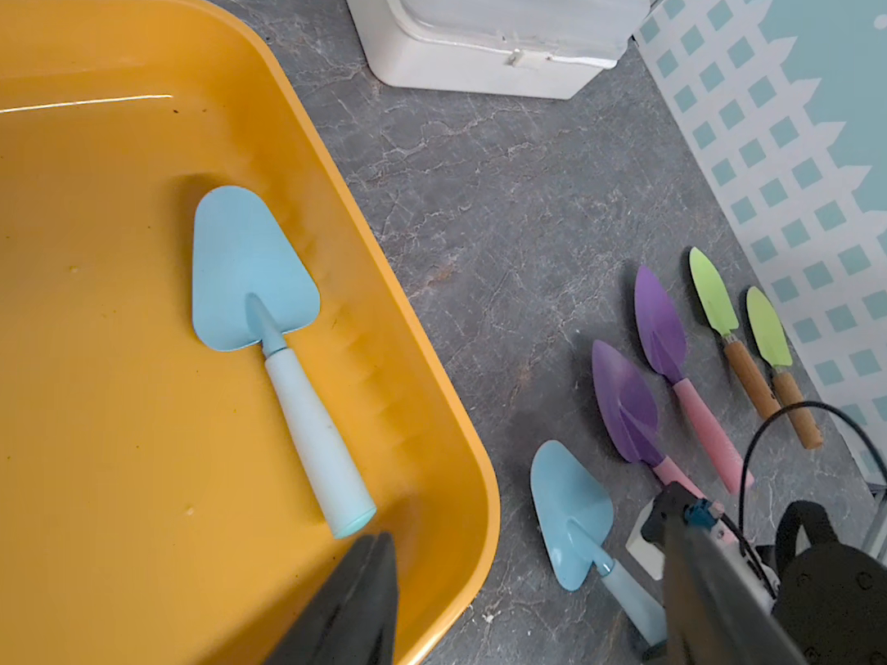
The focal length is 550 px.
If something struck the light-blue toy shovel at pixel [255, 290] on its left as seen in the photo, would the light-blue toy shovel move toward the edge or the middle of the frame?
the middle
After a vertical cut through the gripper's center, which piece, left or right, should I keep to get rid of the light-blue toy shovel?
right
